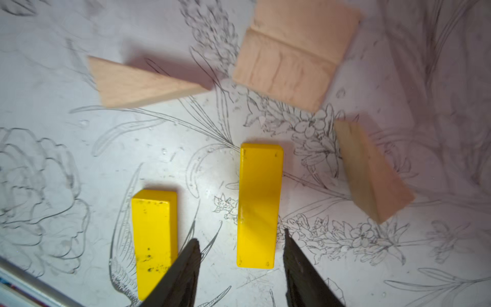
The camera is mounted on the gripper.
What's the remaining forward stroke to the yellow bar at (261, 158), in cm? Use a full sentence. The approach-axis offset between the TCP and the yellow bar at (261, 158) is 4.1 centimeters.
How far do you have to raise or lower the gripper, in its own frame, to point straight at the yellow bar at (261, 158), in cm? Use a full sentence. The up/down move of the end effector in its own frame that lines it up with the yellow bar at (261, 158) is 3.0 centimeters up.
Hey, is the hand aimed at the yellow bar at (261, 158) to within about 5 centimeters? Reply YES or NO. YES
